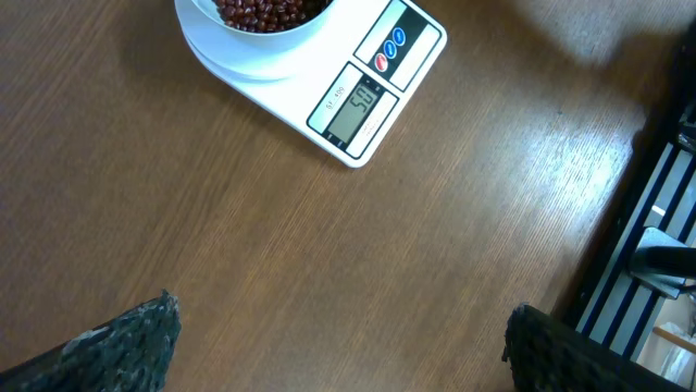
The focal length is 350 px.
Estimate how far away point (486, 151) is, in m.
0.329
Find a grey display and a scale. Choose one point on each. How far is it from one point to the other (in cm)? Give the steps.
Grey display: pixel (361, 101), depth: about 30.7 cm
Scale: pixel (334, 85), depth: about 30.4 cm
Offset across the image: about 2.7 cm
Depth offset = 30.7 - 30.4 = 0.3 cm
Distance = sqrt(offset across the image^2 + depth offset^2) = sqrt(2.7^2 + 0.3^2) = 2.7 cm
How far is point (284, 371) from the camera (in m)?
0.306
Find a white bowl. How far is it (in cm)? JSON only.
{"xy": [286, 39], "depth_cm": 25.3}
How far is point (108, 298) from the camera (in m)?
0.302
